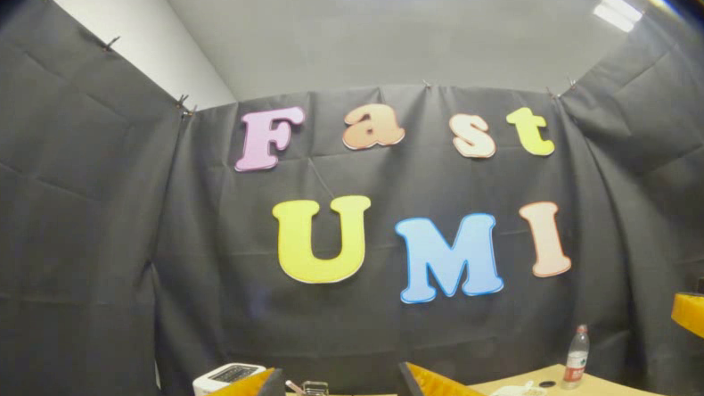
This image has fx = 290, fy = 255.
is pixel (454, 228) more distant from the lens than pixel (393, 23)
No.
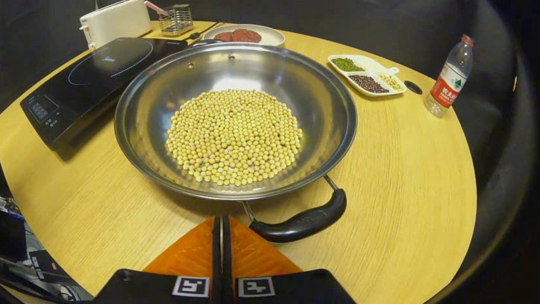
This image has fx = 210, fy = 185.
is pixel (90, 72) more distant from the lens than pixel (196, 233)
Yes.
